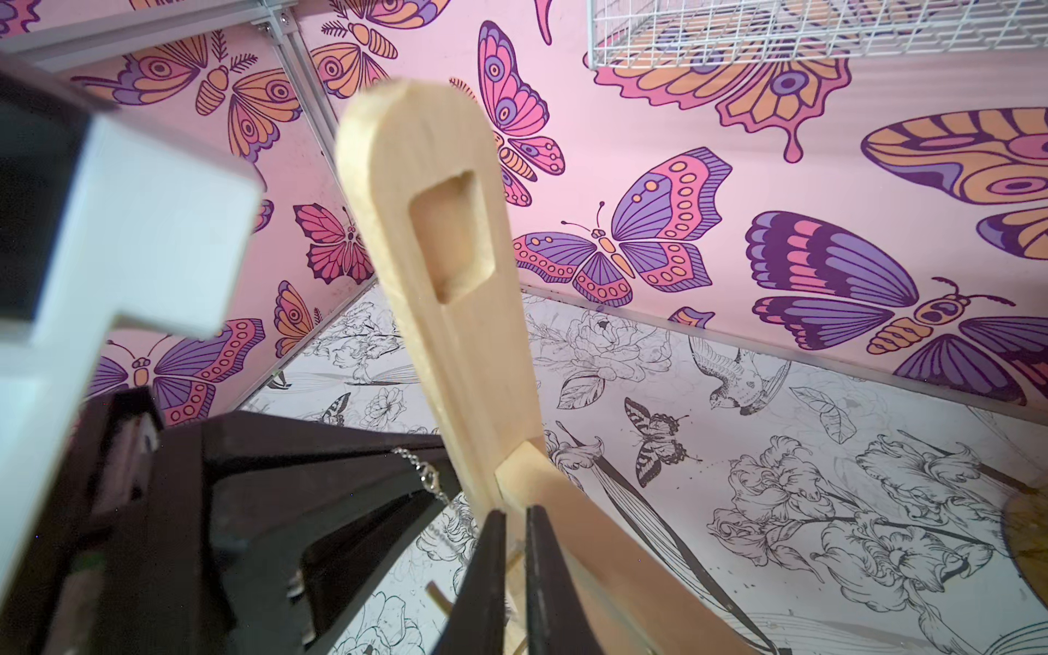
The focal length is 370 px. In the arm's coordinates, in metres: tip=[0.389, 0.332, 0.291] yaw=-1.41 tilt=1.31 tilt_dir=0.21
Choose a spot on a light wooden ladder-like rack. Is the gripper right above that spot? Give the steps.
Light wooden ladder-like rack: pixel (420, 173)
Where the gripper would land: below the image
Gap right in the image ≈ -0.002 m
Gap up in the image ≈ 0.021 m
Image right, in the arm's axes = (cos(yaw), sin(yaw)) = (cos(-1.41), sin(-1.41)) = (0.160, -0.987)
Image up, in the arm's axes = (-sin(yaw), cos(yaw)) = (0.987, 0.160)
Move = gap right · image right + gap up · image up = -0.002 · (0.160, -0.987) + 0.021 · (0.987, 0.160) = (0.020, 0.005) m
New position = tip + move = (0.389, 0.332) + (0.020, 0.005) = (0.409, 0.337) m
Length of the move = √(0.020² + 0.005²) = 0.021 m
Lined up (within 0.02 m)? 0.021 ≥ 0.02, so no
